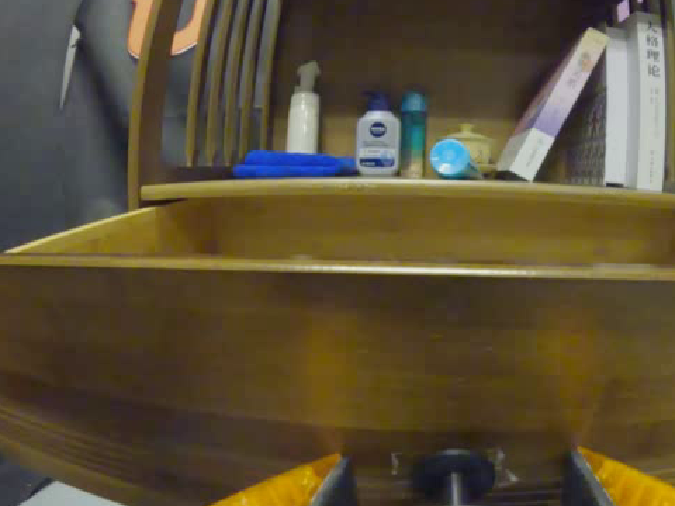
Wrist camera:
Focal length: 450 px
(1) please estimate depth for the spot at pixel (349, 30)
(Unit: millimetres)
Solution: 642
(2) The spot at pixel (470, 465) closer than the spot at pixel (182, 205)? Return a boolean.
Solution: True
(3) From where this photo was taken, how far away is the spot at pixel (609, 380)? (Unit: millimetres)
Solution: 116
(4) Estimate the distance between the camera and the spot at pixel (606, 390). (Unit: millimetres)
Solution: 117
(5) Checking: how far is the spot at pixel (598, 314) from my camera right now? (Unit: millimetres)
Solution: 111
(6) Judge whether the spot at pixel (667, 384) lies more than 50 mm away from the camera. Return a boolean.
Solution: True
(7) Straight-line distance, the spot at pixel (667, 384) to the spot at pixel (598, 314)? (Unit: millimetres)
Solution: 44
